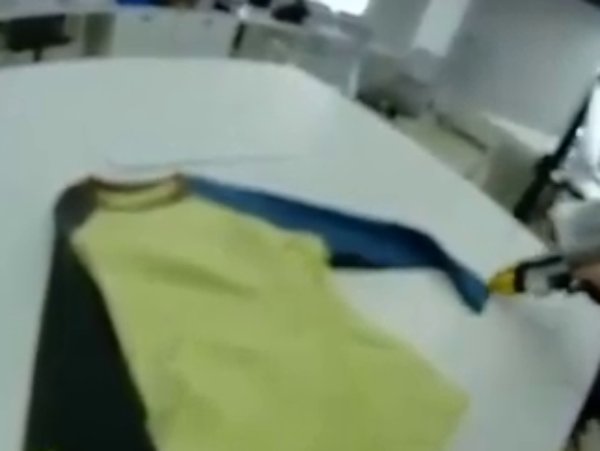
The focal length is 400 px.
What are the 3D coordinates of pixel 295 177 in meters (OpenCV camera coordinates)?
(-0.007, -0.071, 0.592)

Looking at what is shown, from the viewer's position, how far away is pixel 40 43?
7.596ft

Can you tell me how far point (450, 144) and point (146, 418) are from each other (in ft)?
15.377

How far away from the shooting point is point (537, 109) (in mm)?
4117

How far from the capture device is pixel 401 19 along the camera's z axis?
12.901 feet

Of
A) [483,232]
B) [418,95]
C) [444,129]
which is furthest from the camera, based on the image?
[444,129]

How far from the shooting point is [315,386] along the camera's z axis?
0.296 metres

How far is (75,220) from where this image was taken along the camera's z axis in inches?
13.89

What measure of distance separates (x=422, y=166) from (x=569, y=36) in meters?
4.649

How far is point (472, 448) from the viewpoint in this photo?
0.292 metres

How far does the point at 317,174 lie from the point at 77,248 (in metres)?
0.398

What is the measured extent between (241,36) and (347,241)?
2.784 m

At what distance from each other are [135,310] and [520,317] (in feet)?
1.604

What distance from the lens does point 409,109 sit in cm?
328.5

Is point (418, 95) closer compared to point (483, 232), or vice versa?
point (483, 232)

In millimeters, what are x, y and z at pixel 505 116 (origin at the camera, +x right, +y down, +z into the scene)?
(2593, -1490, 4464)

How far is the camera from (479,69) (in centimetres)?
459.0

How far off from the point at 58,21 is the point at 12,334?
123.88 inches

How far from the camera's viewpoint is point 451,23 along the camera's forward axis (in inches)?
156.64

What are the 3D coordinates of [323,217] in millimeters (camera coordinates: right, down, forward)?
(30, -11, 513)

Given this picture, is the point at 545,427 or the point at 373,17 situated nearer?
the point at 545,427

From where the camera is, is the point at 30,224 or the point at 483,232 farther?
the point at 483,232

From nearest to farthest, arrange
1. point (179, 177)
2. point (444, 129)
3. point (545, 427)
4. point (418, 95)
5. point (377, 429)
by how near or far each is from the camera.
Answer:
point (377, 429), point (545, 427), point (179, 177), point (418, 95), point (444, 129)
